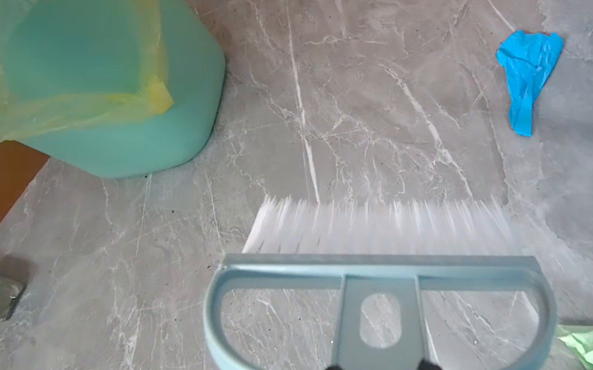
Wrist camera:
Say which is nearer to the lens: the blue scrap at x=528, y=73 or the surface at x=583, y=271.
surface at x=583, y=271
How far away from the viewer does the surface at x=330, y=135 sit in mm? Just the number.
430
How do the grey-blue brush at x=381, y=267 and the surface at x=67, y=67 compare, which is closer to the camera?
grey-blue brush at x=381, y=267
